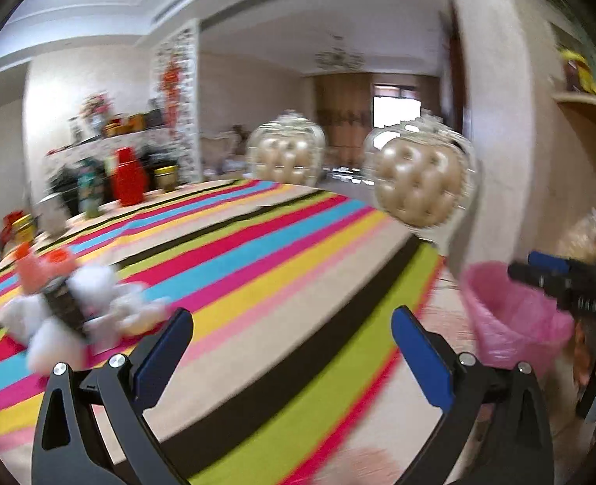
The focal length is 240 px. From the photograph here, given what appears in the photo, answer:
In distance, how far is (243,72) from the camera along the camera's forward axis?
11.404 ft

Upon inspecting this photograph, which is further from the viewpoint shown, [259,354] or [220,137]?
[220,137]

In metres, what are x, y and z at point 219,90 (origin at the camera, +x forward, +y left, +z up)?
(3.220, 1.270, 2.494)

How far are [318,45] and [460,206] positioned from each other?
12.457ft

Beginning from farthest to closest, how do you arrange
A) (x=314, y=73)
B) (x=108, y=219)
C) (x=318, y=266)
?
(x=314, y=73) > (x=108, y=219) > (x=318, y=266)

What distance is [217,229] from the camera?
527mm

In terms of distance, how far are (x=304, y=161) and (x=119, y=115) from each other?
2.455 meters

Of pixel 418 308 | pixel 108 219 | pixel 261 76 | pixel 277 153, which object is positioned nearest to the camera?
pixel 418 308

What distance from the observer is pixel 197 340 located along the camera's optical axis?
0.770ft

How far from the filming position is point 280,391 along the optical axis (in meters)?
0.182

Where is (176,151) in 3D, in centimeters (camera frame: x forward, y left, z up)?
(241.8, 141.5, 107.0)

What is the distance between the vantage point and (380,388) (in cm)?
17.9

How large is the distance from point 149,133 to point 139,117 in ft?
0.781

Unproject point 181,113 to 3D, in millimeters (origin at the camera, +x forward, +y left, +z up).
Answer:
(2164, 1287, 1435)

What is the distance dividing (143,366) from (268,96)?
5.113m

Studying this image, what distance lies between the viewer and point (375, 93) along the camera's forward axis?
174.35 inches

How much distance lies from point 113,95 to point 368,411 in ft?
11.081

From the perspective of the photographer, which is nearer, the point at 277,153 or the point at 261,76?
the point at 277,153

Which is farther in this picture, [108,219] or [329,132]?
[329,132]

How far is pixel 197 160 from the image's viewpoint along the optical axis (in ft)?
7.589

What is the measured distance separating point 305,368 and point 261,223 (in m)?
0.399

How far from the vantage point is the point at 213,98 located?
3.165 m

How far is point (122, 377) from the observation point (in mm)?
56
